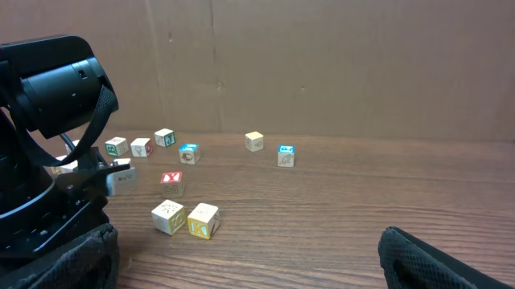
**If this photo were flipped horizontally, which side would the cream cube at <169, 213> be on, left or right?**
right

**Which edge of the photo, right or left, is the cream cube at <169, 213> farther from?**
right

